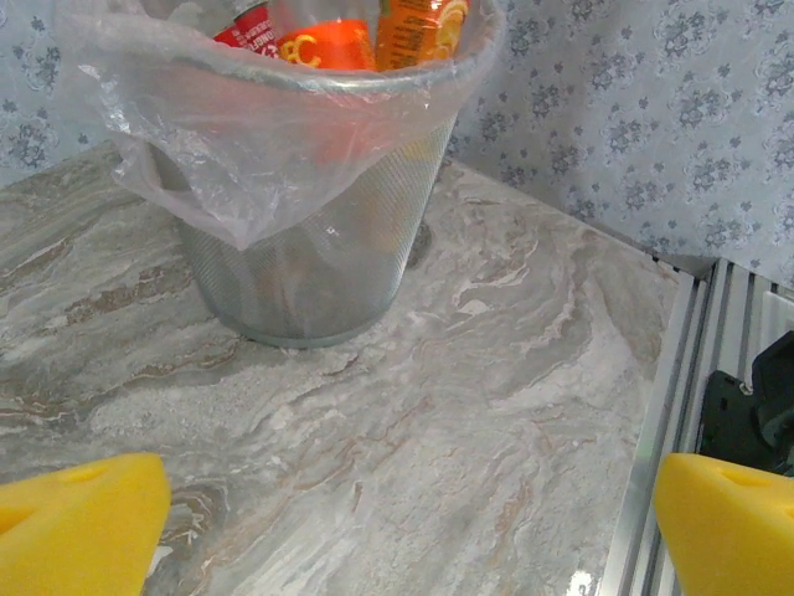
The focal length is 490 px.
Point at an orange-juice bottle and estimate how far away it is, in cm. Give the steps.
Location: (417, 30)
Edges: (377, 35), (459, 35)
Size in the image = 459 - 377 = 82 px
Actual size ~ 5.5 cm
Depth = focal length * actual size / size in the image = 490 * 5.5 / 82 = 32.9 cm
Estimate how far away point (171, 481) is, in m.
0.37
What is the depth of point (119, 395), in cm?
40.4
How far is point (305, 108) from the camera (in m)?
0.25
